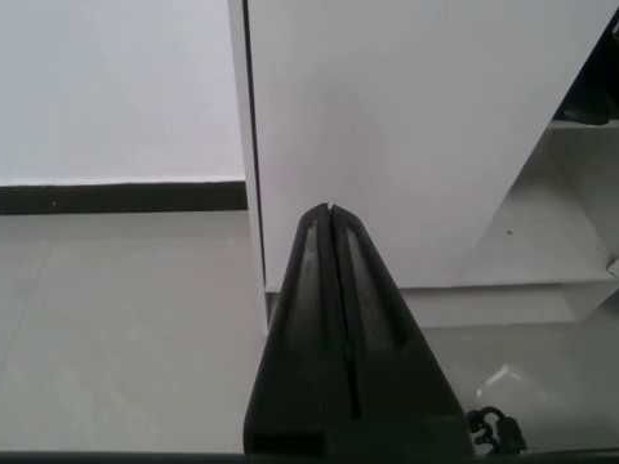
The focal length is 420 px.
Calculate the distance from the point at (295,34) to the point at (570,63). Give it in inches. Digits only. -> 9
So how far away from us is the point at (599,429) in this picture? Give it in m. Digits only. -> 0.64
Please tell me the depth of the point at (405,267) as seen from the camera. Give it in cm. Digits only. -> 54
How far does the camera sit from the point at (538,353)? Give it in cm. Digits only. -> 71
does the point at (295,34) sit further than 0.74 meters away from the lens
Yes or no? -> no
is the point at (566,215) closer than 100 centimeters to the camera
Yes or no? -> yes
